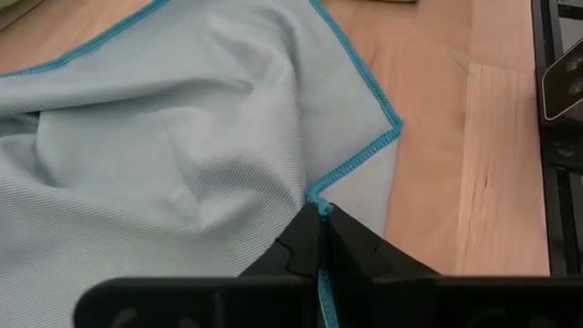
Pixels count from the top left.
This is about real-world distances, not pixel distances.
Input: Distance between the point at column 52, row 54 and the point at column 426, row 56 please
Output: 11 inches
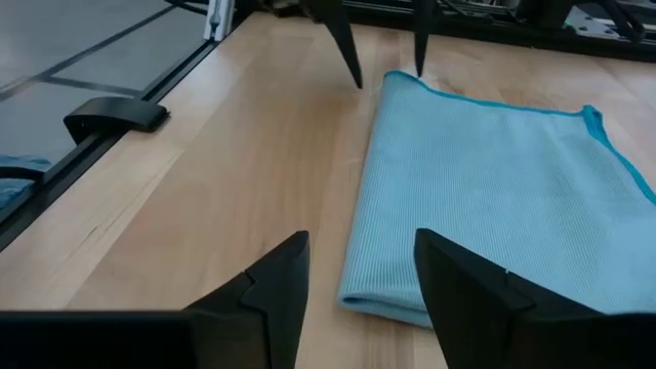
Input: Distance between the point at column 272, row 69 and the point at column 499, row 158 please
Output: 8 inches
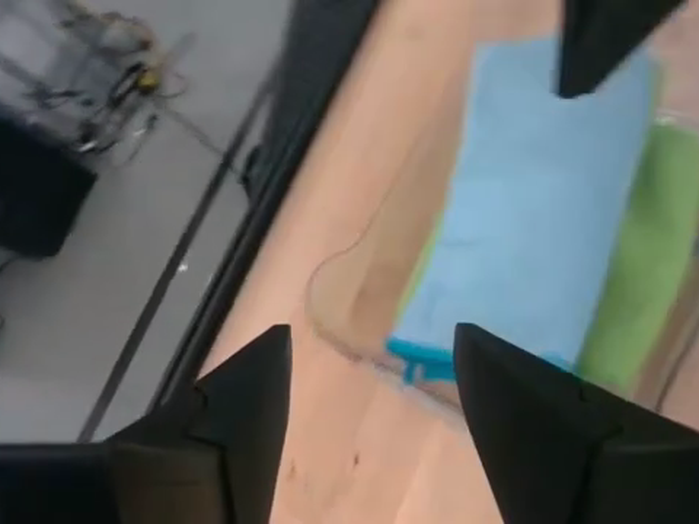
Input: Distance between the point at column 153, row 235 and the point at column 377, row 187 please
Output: 67 inches
